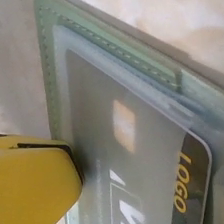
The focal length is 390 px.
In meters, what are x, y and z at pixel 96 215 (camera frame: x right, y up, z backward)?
(-0.005, -0.036, -0.141)

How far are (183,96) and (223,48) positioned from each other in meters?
0.015

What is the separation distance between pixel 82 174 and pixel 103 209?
0.014 metres

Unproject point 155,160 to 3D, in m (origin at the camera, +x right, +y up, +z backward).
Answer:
(0.011, -0.012, -0.095)

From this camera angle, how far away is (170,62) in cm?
8.0

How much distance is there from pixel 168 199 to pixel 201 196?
1.4cm

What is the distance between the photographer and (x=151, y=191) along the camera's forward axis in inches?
3.99

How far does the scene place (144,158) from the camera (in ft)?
0.326

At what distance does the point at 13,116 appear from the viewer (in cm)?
19.0

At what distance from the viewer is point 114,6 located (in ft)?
0.298

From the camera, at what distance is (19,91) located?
6.67 inches

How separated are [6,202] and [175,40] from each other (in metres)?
0.058

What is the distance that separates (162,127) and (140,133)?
0.033 ft

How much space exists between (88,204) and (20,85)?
0.056m

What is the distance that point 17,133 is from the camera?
0.197 m

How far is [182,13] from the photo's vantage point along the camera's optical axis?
0.239 ft

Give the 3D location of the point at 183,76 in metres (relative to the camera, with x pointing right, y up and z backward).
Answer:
(0.014, 0.007, -0.077)

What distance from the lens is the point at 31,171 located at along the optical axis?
0.108 m
